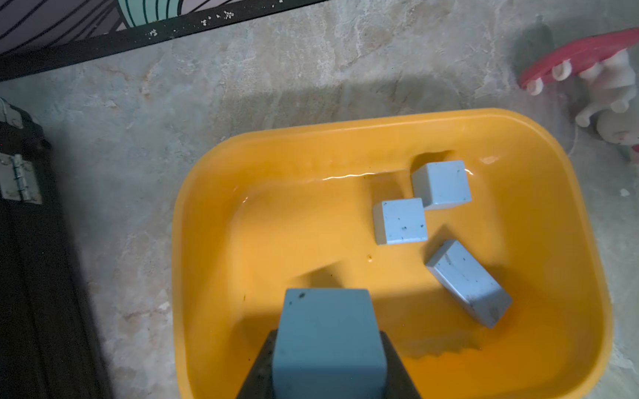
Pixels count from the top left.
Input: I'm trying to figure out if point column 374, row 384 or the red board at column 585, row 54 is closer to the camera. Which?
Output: point column 374, row 384
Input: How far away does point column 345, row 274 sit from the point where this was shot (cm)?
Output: 20.0 centimetres
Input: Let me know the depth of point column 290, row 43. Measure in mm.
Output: 235 millimetres
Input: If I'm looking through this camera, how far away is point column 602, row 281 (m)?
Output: 0.142 metres
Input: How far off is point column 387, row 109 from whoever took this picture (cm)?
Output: 22.7 centimetres
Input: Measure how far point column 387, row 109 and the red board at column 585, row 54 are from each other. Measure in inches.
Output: 6.0 inches
